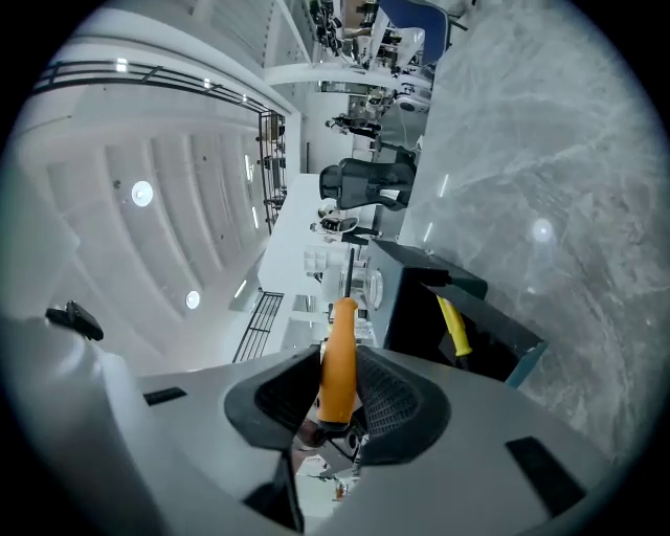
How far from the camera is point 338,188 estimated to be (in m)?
1.196

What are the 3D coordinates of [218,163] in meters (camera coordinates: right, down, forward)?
(-4.849, -4.305, 4.714)

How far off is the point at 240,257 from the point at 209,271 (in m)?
1.620

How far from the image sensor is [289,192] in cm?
354.4

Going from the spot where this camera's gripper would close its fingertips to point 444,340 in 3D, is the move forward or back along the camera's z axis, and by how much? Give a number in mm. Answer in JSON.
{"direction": "forward", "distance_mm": 117}

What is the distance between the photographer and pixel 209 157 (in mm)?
4227

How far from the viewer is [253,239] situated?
25.048ft

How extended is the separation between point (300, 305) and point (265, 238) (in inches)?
171.32

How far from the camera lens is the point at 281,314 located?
4808 mm

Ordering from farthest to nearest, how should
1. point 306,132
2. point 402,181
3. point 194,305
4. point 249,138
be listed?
point 249,138
point 306,132
point 194,305
point 402,181

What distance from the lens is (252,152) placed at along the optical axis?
18.208ft

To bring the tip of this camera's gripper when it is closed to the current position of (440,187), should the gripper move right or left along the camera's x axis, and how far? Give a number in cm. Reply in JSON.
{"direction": "right", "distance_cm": 25.0}

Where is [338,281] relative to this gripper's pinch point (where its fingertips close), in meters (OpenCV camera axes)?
(0.007, -0.035, 0.163)

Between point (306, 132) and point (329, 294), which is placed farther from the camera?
point (306, 132)

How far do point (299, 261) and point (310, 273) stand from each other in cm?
51.7

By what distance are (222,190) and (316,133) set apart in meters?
4.427

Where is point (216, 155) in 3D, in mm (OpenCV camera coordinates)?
(-4850, -4564, 4474)

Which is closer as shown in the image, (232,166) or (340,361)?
(340,361)

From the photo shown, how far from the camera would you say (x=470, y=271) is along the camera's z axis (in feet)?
0.754

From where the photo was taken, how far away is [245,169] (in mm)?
5903

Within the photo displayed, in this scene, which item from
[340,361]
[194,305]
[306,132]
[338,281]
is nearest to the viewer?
[340,361]

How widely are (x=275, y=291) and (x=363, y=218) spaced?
3822 mm

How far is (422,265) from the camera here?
0.199 m

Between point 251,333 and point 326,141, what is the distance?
6.620 meters

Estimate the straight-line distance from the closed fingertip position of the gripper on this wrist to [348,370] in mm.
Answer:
22

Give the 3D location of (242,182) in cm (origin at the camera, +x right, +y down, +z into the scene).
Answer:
(-452.3, -413.2, 617.9)

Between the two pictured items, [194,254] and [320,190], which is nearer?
[320,190]
